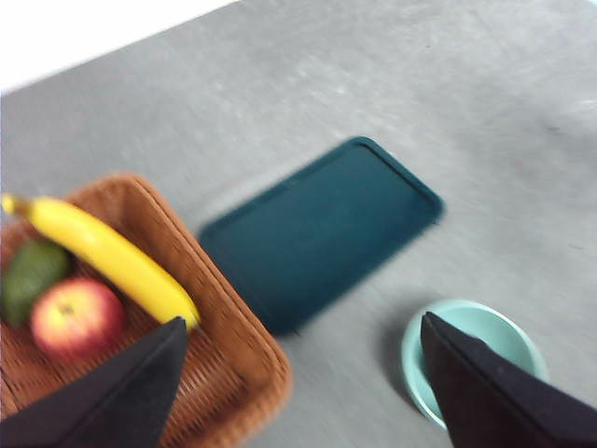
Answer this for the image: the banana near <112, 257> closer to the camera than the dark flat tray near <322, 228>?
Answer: Yes
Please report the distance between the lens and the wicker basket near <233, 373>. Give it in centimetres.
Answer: 39.5
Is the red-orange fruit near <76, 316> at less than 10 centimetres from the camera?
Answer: No
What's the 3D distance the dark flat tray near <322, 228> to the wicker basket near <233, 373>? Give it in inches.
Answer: 7.4
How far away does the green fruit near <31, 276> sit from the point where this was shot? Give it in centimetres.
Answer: 37.8
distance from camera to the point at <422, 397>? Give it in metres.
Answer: 0.395
